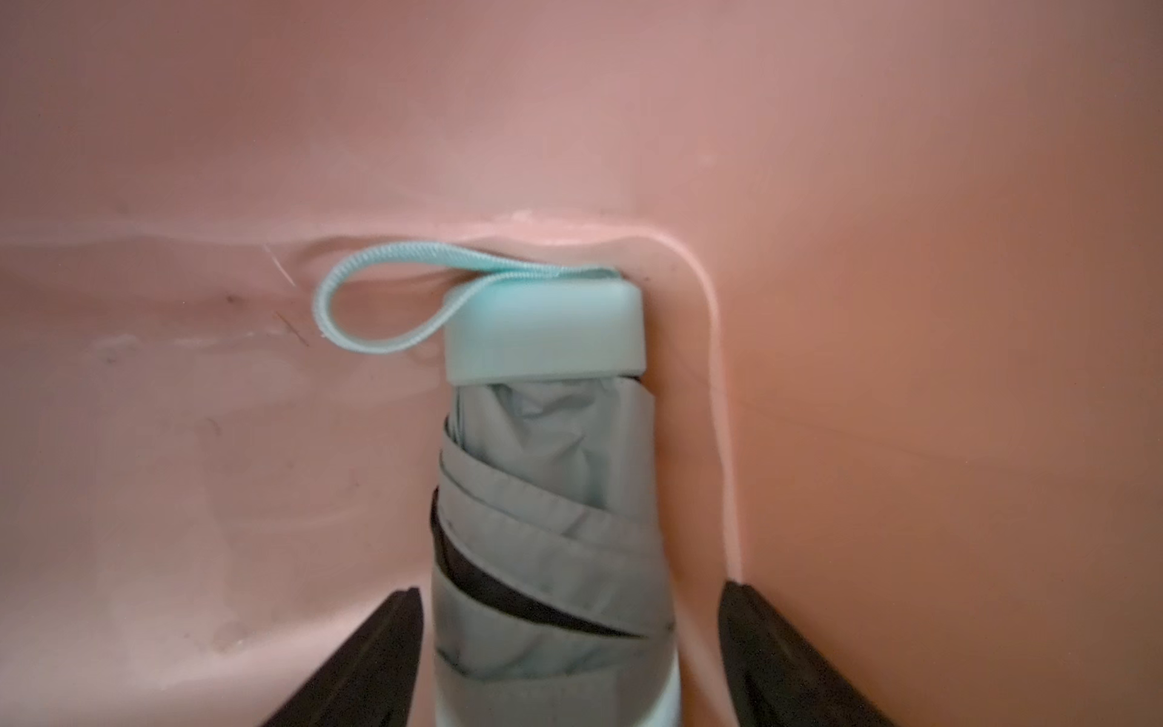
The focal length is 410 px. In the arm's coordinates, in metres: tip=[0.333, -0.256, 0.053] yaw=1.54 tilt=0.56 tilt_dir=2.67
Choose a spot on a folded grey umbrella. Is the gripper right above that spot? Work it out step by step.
Folded grey umbrella: pixel (552, 504)
Where the gripper would land: (571, 602)
Error right in the image ~ -0.005 m
Error up in the image ~ 0.022 m
Image right, in the arm's axes = (cos(yaw), sin(yaw)) = (cos(1.54), sin(1.54)) = (0.031, 1.000)
Image up, in the arm's axes = (-sin(yaw), cos(yaw)) = (-1.000, 0.031)
Move = error right * image right + error up * image up = -0.005 * (0.031, 1.000) + 0.022 * (-1.000, 0.031) = (-0.022, -0.004) m
Target = tip + move = (0.333, -0.256) + (-0.022, -0.004) = (0.311, -0.260) m
Distance to move = sqrt((-0.022)**2 + (-0.004)**2) = 0.022 m
Lined up (within 0.02 m)? 0.022 >= 0.02, so no
